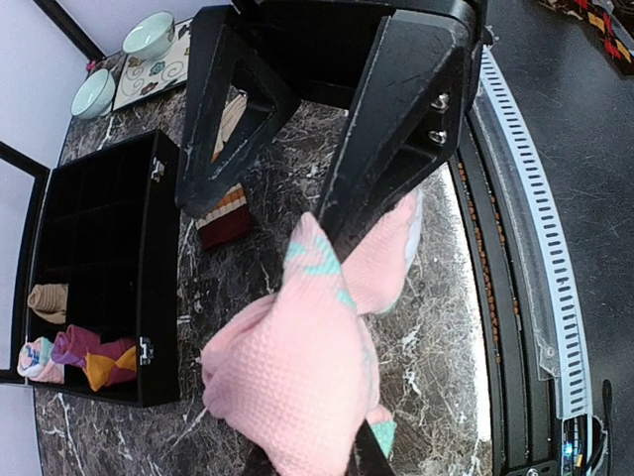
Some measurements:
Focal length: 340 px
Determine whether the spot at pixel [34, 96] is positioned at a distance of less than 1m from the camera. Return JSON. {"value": true}
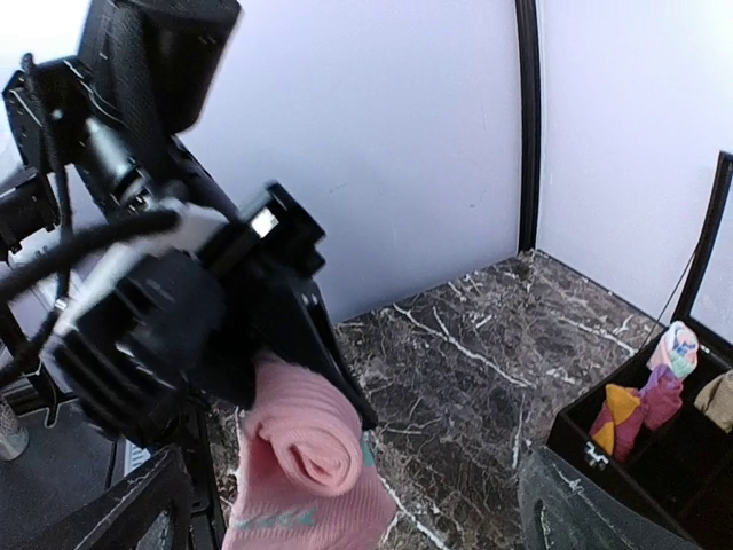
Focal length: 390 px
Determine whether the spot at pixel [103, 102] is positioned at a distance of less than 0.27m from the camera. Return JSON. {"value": true}
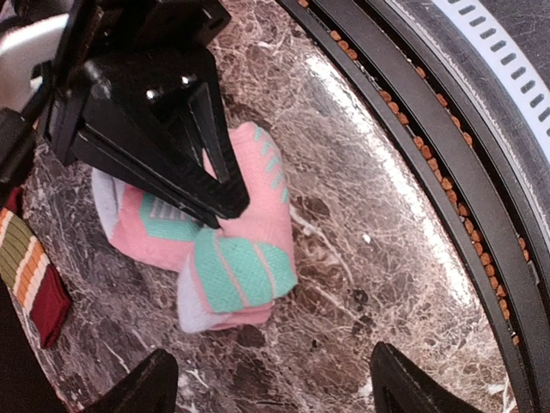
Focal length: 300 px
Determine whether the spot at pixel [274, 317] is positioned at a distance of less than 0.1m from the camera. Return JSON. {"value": false}
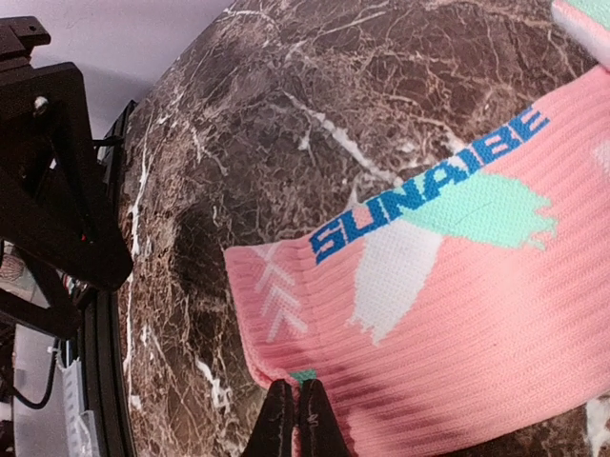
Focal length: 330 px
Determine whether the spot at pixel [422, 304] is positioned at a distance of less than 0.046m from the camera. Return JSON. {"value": false}
